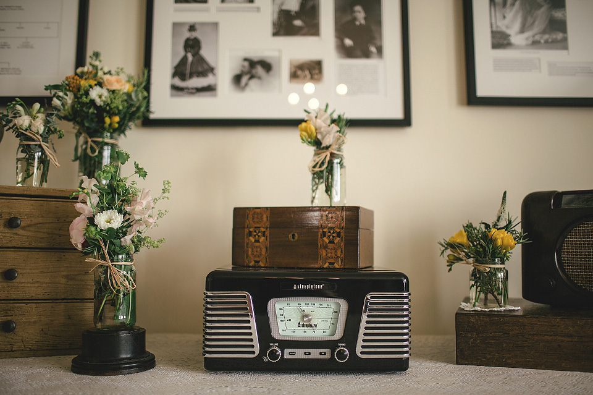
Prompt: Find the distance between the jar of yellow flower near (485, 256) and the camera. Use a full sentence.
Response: The jar of yellow flower near (485, 256) lies at roughly 93.3 cm from the camera.

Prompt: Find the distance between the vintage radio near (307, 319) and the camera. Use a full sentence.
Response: The vintage radio near (307, 319) lies at roughly 84.5 cm from the camera.

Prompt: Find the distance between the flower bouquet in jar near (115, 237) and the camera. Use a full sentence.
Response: The flower bouquet in jar near (115, 237) lies at roughly 87.8 cm from the camera.

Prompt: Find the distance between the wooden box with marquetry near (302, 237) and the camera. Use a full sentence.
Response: The wooden box with marquetry near (302, 237) lies at roughly 92.5 cm from the camera.

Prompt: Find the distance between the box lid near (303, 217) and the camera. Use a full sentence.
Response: The box lid near (303, 217) lies at roughly 92.8 cm from the camera.

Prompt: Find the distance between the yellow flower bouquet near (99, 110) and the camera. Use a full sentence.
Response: The yellow flower bouquet near (99, 110) lies at roughly 106.6 cm from the camera.

